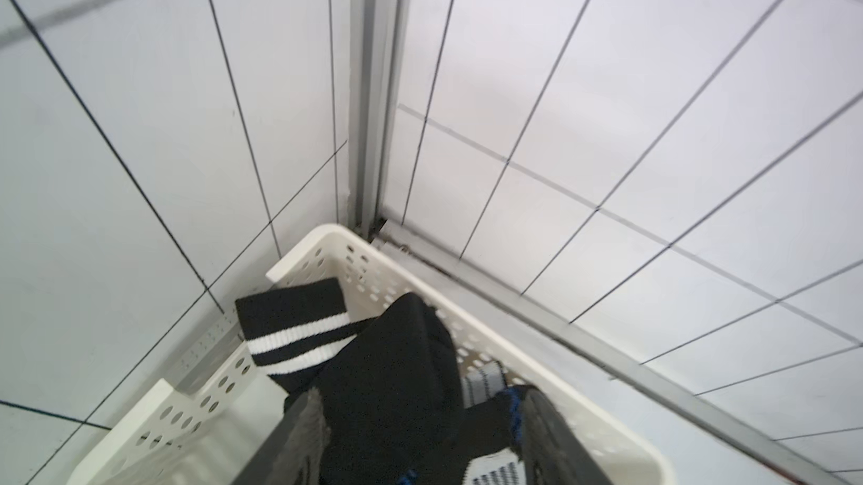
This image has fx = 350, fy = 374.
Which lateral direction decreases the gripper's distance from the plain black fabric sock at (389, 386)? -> Left
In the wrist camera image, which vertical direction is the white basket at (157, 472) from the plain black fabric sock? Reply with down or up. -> Down
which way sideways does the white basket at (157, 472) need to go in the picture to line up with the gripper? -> Right
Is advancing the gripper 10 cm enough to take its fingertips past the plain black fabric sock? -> Yes
